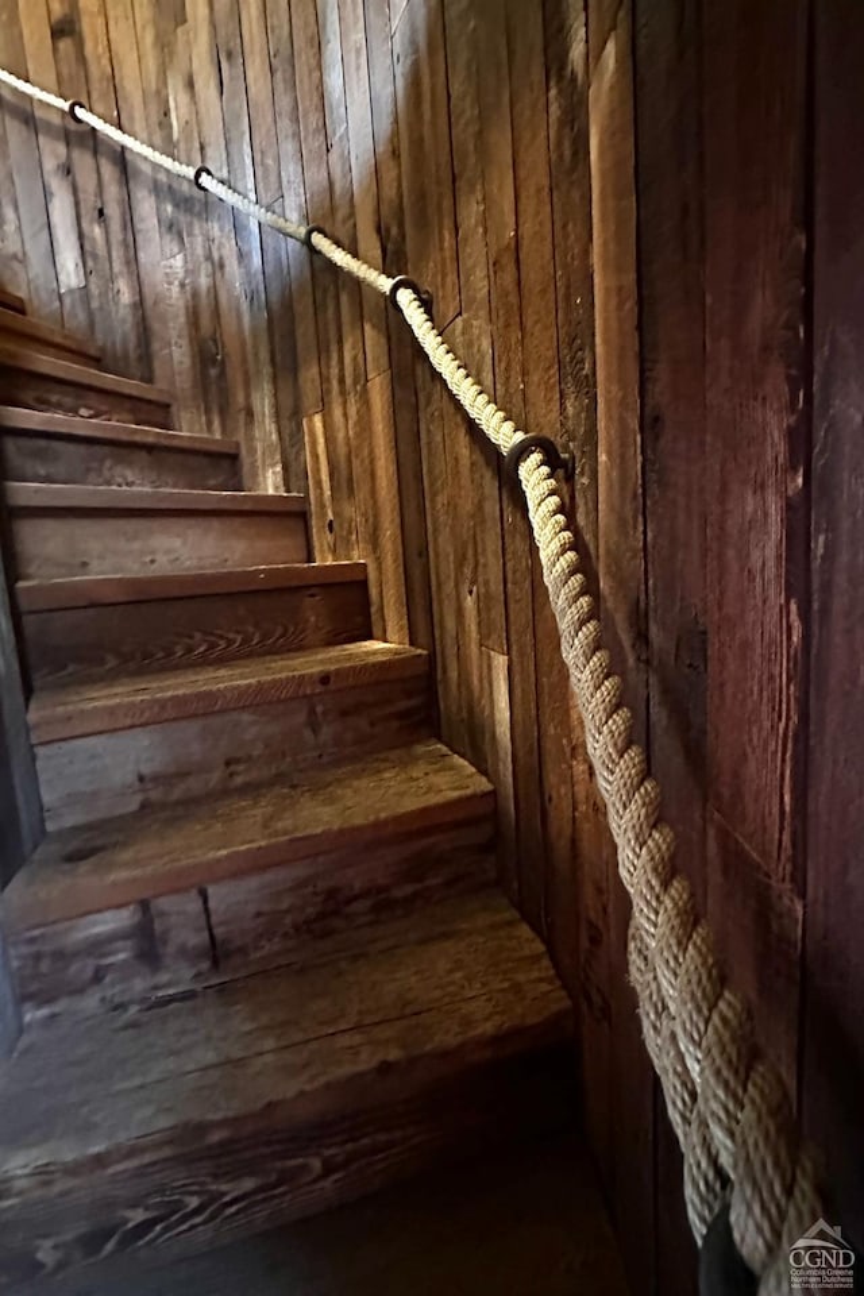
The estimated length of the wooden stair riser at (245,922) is 2.4 feet.
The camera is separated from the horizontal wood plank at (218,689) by 4.3 feet.
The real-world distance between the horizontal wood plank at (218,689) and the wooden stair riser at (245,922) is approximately 1.3 feet.
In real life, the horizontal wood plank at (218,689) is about 2.3 feet long.
